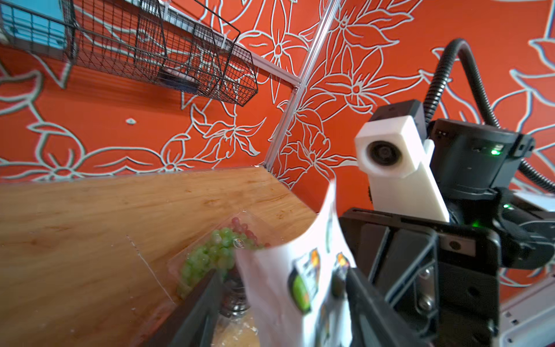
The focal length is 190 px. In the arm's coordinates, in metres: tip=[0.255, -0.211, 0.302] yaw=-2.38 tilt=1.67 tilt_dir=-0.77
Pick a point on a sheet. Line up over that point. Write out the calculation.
Sheet: at (279, 286)
Spot straight below the gripper: (281, 277)
Offset right in the image ≈ -0.007 m
Offset up in the image ≈ -0.019 m
Image right, in the arm's axes = (cos(yaw), sin(yaw)) = (cos(-2.38), sin(-2.38)) = (-0.724, -0.690)
Image up, in the arm's axes = (-sin(yaw), cos(yaw)) = (0.690, -0.724)
Move = offset right × image right + offset up × image up = -0.007 × (-0.724, -0.690) + (-0.019) × (0.690, -0.724) = (-0.008, 0.019) m
Goal = tip + move = (0.255, -0.211) + (-0.008, 0.019) = (0.247, -0.192) m
Length of the move = √((-0.008)² + 0.019²) = 0.021 m
Lined up already (within 0.02 m)? 0.021 ≥ 0.02, so no
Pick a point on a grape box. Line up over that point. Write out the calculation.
Grape box: at (209, 256)
Spot straight below the gripper: (281, 277)
Offset right in the image ≈ -0.052 m
Offset up in the image ≈ 0.198 m
Image right, in the arm's axes = (cos(yaw), sin(yaw)) = (cos(-2.38), sin(-2.38)) = (-0.724, -0.690)
Image up, in the arm's axes = (-sin(yaw), cos(yaw)) = (0.690, -0.724)
Move = offset right × image right + offset up × image up = -0.052 × (-0.724, -0.690) + 0.198 × (0.690, -0.724) = (0.174, -0.107) m
Goal = tip + move = (0.255, -0.211) + (0.174, -0.107) = (0.429, -0.318) m
Length of the move = √(0.174² + (-0.107)²) = 0.204 m
Lined up already (within 0.02 m)? 0.204 ≥ 0.02, so no
